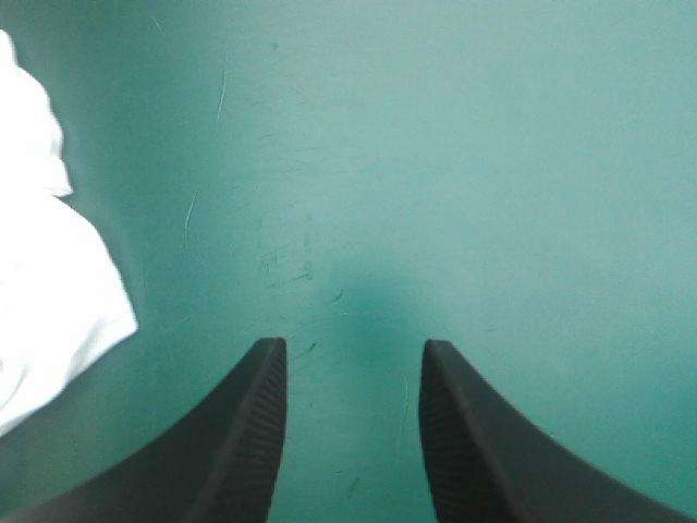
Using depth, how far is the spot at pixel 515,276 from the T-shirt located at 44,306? approximately 264 millimetres
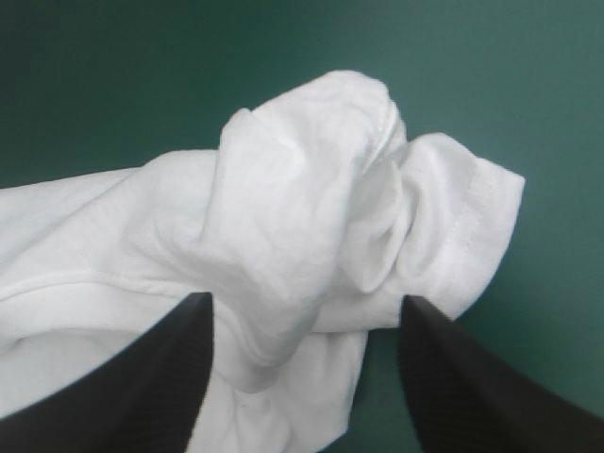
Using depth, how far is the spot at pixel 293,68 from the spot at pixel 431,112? approximately 66 millimetres
